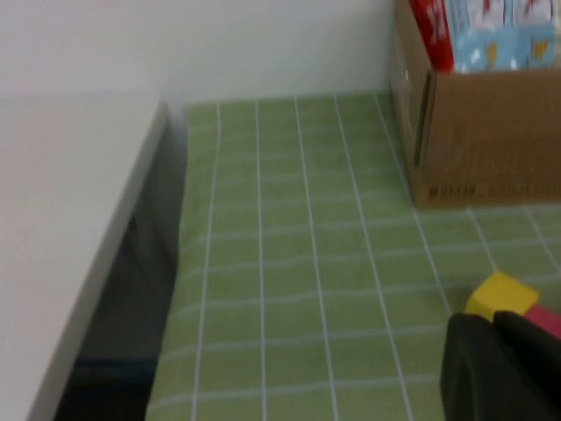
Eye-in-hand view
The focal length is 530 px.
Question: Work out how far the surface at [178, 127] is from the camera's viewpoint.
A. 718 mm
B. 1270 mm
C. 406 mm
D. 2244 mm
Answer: A.

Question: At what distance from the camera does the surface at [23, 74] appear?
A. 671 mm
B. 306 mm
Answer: A.

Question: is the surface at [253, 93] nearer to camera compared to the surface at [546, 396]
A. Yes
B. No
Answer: B.

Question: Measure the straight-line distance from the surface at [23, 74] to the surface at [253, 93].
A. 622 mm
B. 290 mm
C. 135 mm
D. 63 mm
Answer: B.

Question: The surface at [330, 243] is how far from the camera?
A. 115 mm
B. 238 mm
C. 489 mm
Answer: C.

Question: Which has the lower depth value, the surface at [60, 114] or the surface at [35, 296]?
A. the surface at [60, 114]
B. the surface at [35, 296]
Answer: B.

